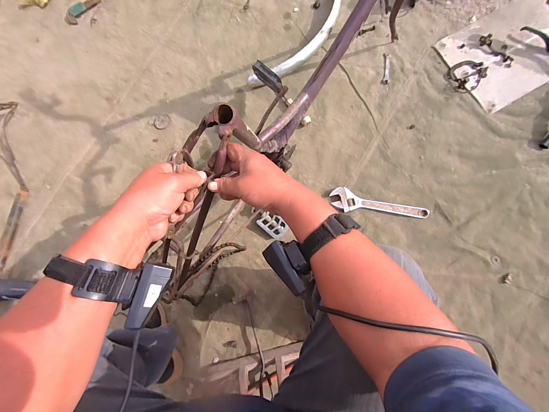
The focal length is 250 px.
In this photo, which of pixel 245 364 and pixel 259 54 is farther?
pixel 259 54

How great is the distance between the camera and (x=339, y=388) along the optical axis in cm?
29.9

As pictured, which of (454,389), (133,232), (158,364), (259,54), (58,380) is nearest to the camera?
(454,389)

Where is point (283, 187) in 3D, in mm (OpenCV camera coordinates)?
(12, -24, 312)

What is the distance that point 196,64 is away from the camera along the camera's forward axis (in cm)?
89.4

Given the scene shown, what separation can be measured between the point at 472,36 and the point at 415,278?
3.048 ft

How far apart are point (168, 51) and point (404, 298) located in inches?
42.65

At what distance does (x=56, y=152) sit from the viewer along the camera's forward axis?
90.2cm

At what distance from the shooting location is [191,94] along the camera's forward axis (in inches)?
34.55

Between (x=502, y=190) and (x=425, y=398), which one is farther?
(x=502, y=190)

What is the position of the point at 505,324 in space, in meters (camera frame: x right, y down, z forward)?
(0.618, 0.316, 0.658)

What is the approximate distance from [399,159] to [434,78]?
300 mm

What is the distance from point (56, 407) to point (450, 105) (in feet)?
3.456

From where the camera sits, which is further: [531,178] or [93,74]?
[93,74]

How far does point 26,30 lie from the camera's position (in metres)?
0.970

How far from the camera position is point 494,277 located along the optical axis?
2.238ft

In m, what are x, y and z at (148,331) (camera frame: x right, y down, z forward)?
(-0.302, 0.300, 0.591)

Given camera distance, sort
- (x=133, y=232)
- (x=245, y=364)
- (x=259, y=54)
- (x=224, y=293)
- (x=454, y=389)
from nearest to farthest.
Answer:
(x=454, y=389)
(x=133, y=232)
(x=245, y=364)
(x=224, y=293)
(x=259, y=54)

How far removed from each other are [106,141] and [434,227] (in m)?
1.132

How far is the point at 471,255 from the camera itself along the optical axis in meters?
0.702

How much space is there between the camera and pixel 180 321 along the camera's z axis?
76.9 cm

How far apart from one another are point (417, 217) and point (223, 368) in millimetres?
723

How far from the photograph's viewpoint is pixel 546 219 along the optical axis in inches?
27.34
